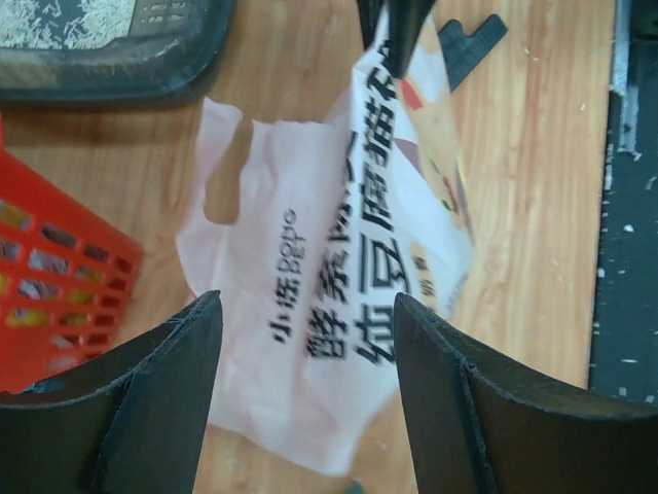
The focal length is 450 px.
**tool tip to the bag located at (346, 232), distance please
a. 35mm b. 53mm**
b. 53mm

